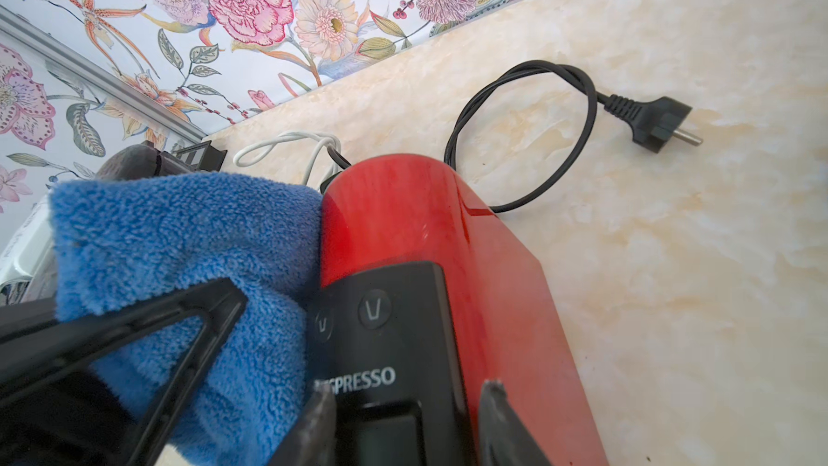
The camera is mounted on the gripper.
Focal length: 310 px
How much should the hand move in the plane perpendicular to the gripper's axis to point right at the red coffee machine located at (405, 211)?
=> I'd say 0.1 inches left and 1.4 inches up.
I want to know how far the red coffee machine located at (405, 211) is from the camera.
=> About 5.1 inches from the camera.
